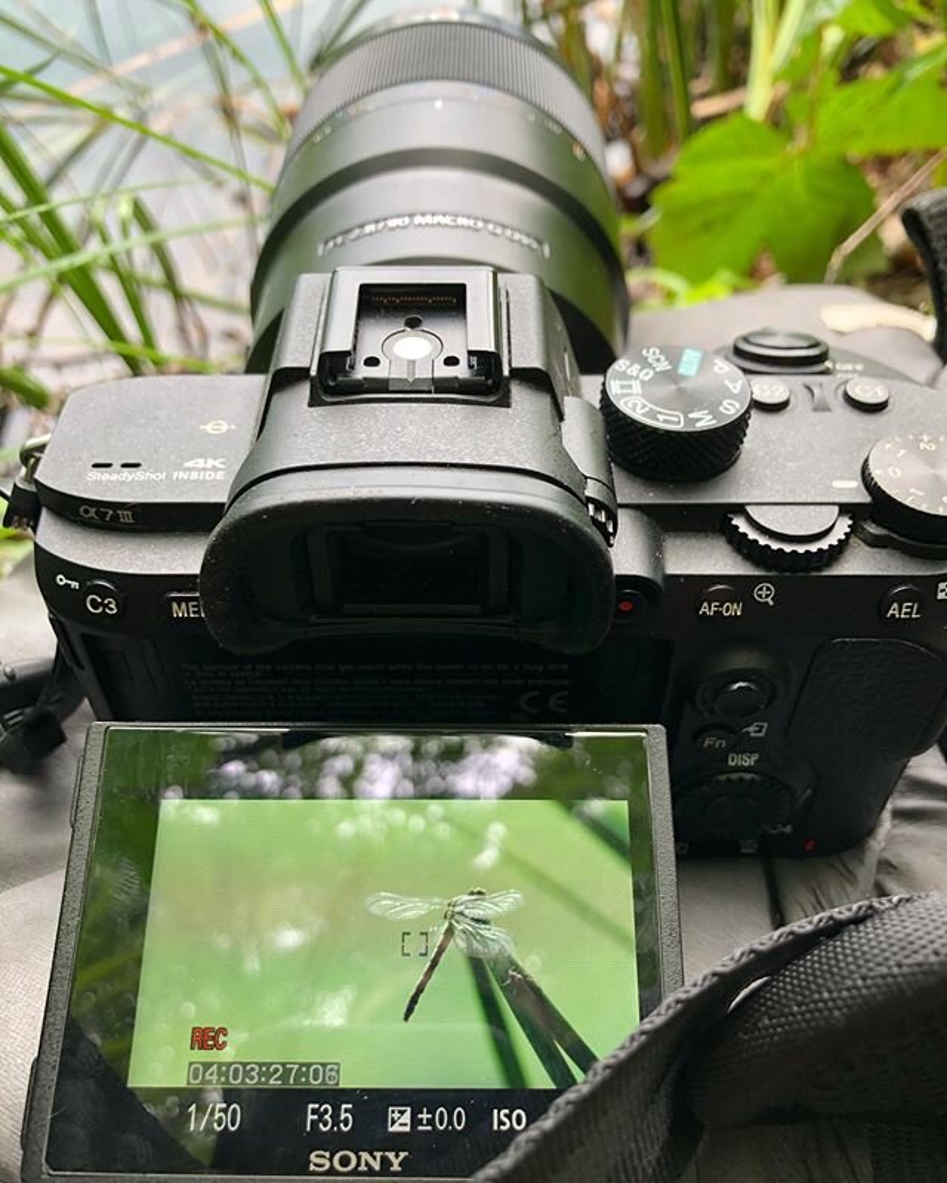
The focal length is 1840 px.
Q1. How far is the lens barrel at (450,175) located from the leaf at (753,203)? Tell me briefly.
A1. ~15.6 centimeters

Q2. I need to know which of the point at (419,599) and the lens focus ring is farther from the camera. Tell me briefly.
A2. Farther: the lens focus ring

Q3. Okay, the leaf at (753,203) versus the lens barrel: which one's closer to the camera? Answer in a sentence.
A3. The lens barrel is in front.

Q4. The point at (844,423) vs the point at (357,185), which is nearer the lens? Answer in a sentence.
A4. The point at (844,423) is the nearer one.

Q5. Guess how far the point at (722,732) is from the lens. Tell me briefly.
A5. 36.1 centimeters or so.

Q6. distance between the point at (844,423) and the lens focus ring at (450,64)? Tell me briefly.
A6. Roughly 15.3 centimeters.

